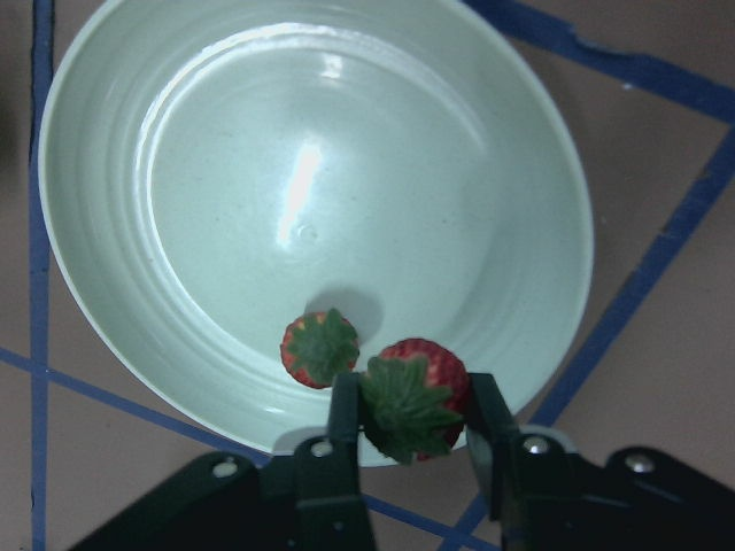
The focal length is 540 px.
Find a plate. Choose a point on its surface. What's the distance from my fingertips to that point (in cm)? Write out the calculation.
Where the fingertips would meet: pixel (415, 404), depth ~ 15.9 cm
Plate: pixel (258, 163), depth ~ 19.7 cm
Forward = object depth - fingertip depth = 19.7 - 15.9 = 3.8 cm
Right of the fingertips ~ -5.5 cm
Down from the fingertips ~ -7.9 cm
Distance = sqrt(forward**2 + right**2 + down**2) = sqrt(3.8**2 + (-5.5)**2 + (-7.9)**2) = 10.3 cm
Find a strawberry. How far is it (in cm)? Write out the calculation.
Position in the image: (319, 339)
Edges: (288, 370), (349, 325)
Span in pixels = sqrt((349 - 288)**2 + (370 - 325)**2) = 76 px
Physical span ~ 2.9 cm
Depth = focal length * physical span / span in pixels = 540 * 2.9 / 76 = 20.6 cm
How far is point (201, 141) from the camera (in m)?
0.196
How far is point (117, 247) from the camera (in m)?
0.216
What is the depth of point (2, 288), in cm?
26.0
